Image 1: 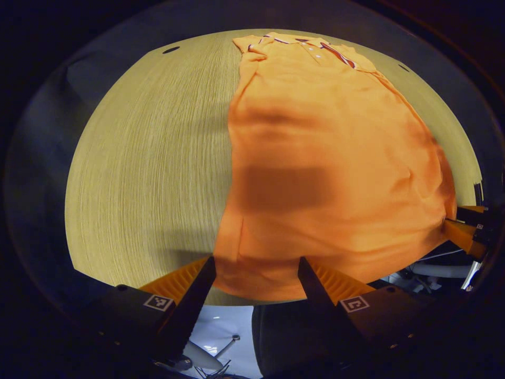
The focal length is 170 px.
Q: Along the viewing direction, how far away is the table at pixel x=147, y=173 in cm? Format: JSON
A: {"answer_cm": 17.1}
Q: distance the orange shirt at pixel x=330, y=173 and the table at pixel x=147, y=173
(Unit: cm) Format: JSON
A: {"answer_cm": 20.6}
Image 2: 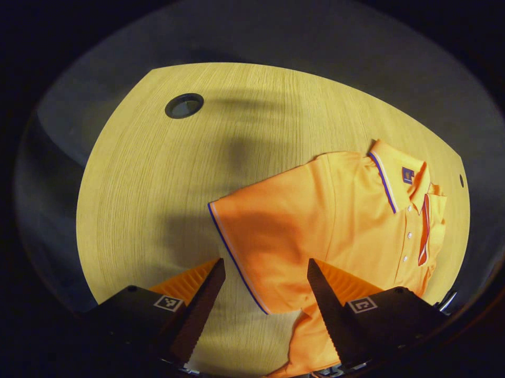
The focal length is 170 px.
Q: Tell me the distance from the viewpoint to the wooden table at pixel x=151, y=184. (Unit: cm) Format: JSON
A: {"answer_cm": 17.5}
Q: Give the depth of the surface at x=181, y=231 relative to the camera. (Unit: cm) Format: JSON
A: {"answer_cm": 16.7}
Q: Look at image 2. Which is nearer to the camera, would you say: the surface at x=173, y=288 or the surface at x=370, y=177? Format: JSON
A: {"answer": "surface at x=173, y=288"}
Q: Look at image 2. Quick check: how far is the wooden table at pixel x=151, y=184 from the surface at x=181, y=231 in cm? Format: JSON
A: {"answer_cm": 7.3}
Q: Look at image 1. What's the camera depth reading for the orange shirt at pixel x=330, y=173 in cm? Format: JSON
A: {"answer_cm": 15.9}
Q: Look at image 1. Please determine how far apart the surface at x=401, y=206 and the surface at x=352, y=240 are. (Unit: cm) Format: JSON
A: {"answer_cm": 8.6}
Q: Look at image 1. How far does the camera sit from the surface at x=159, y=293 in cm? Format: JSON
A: {"answer_cm": 7.8}
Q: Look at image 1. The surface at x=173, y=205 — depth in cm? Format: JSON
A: {"answer_cm": 16.0}
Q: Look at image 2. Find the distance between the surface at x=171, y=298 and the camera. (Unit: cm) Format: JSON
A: {"answer_cm": 7.0}
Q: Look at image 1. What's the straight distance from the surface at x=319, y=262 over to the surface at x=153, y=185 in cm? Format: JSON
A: {"answer_cm": 19.9}
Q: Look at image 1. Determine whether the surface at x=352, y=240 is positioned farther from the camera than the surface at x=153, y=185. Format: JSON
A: {"answer": false}
